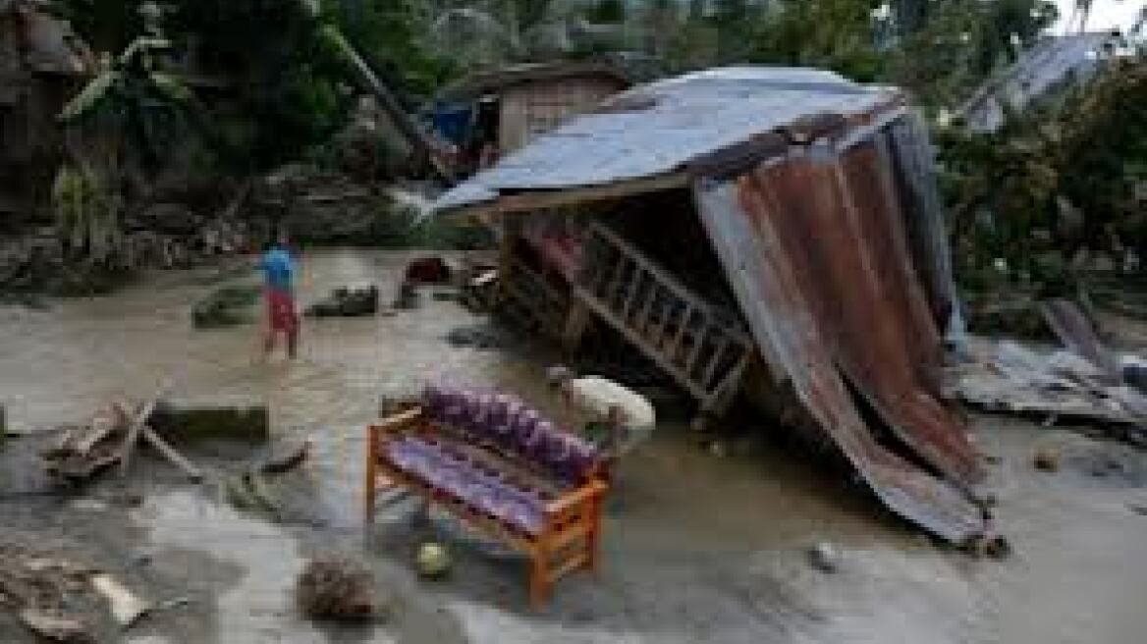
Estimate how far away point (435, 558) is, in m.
9.398
